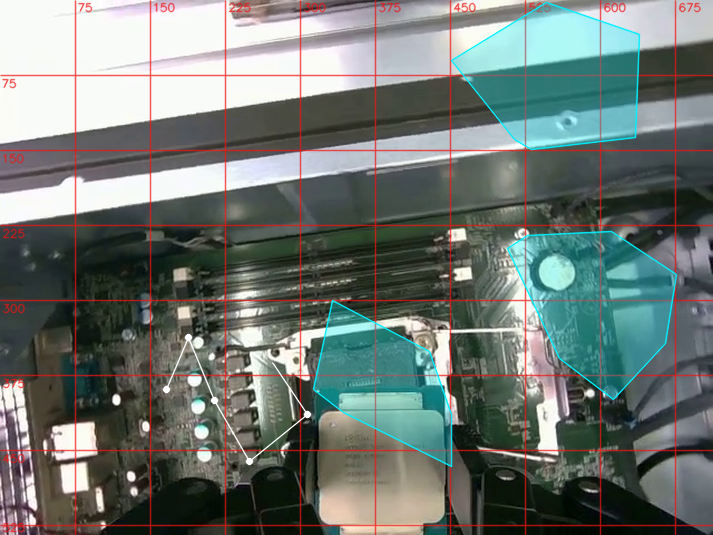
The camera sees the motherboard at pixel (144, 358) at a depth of 252 mm.
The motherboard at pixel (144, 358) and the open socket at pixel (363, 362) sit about 126 mm from each other.
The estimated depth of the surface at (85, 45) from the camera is 275 mm.
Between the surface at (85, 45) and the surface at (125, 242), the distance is 163 mm.
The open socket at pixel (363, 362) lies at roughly 246 mm from the camera.
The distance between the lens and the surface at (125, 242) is 200 mm.
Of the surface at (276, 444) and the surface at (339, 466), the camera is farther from the surface at (276, 444).
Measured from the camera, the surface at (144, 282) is 253 mm away.
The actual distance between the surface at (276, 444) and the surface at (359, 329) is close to 80 mm.
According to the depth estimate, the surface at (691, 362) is 259 mm from the camera.
